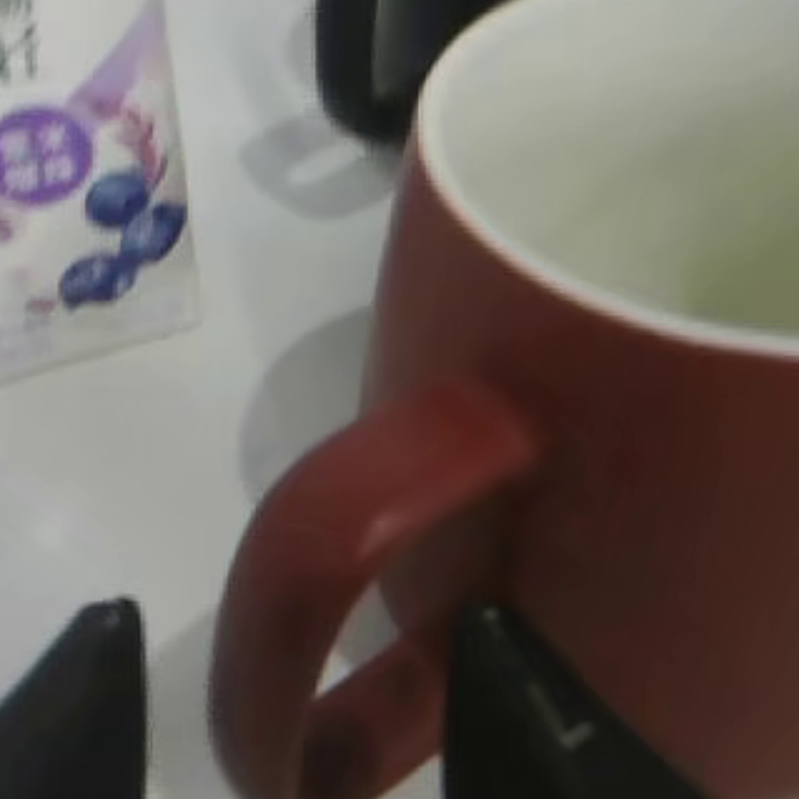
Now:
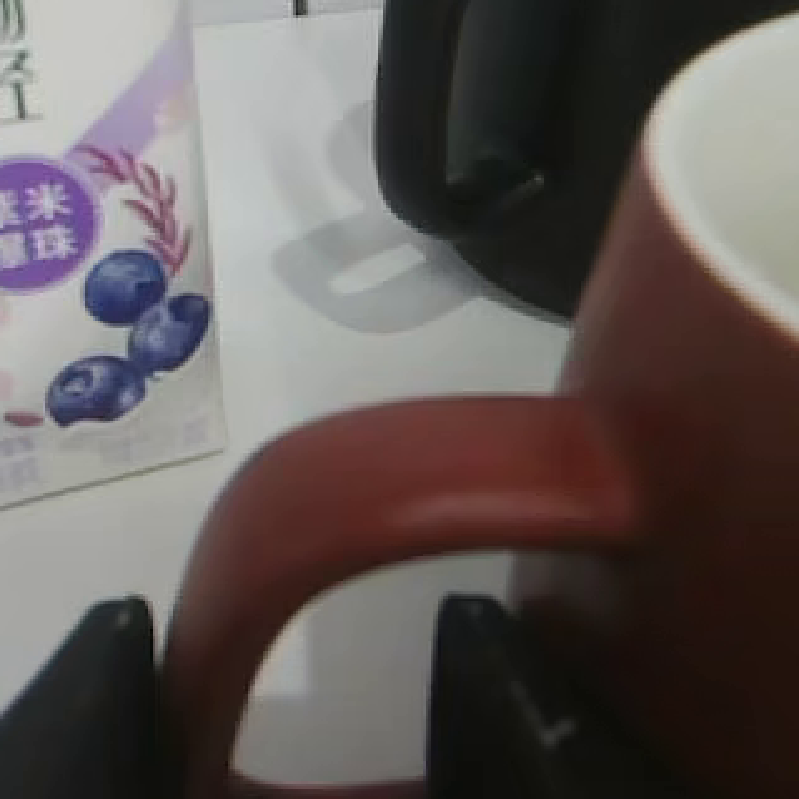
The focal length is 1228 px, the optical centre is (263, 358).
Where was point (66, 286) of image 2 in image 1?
[70, 202]
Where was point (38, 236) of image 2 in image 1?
[48, 166]
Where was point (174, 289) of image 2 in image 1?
[155, 199]
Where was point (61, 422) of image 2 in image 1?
[70, 306]
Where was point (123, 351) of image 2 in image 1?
[117, 250]
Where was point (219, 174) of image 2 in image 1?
[192, 75]
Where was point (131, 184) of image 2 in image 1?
[117, 122]
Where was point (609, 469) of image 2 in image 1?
moved
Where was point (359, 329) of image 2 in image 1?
[310, 217]
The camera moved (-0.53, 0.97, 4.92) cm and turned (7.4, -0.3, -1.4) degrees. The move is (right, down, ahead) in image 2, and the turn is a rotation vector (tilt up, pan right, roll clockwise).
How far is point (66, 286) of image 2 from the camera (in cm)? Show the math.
Same point in image 1: (70, 202)
Lens distortion: small
Corrected for the turn = (70, 202) rotated by (-7.4, 0.3, 1.4) degrees = (80, 357)
Parallax in y = 357 - 286 = 71 px
Pixels from centre = 357 - 358 = -1 px
Depth = (focal length × move down - pixels from centre × move ahead) / parallax = (1228 × 0.97 - (-1) × 4.92) / 71 = (1191.16 - (-4.92)) / 71 = 1196.08 / 71 = 16.8 cm
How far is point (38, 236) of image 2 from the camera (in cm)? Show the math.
Same point in image 1: (48, 166)
Lens distortion: small
Corrected for the turn = (48, 166) rotated by (-7.4, 0.3, 1.4) degrees = (60, 321)
Parallax in y = 321 - 236 = 85 px
Pixels from centre = 321 - 358 = -37 px
Depth = (focal length × move down - pixels from centre × move ahead) / parallax = (1228 × 0.97 - (-37) × 4.92) / 85 = (1191.16 - (-182.04)) / 85 = 1373.2 / 85 = 16.2 cm
